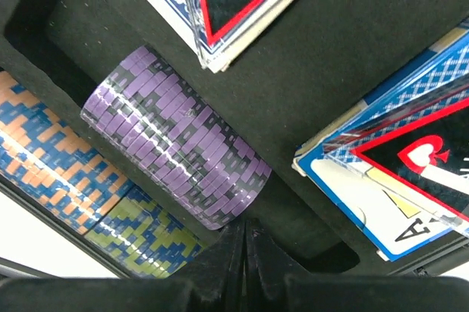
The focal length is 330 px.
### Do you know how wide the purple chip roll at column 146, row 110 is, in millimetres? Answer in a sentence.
My estimate is 36 mm.

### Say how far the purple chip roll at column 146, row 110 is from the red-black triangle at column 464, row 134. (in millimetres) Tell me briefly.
Best guess: 106 mm.

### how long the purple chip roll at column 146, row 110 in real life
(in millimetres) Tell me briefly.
Approximately 69 mm.

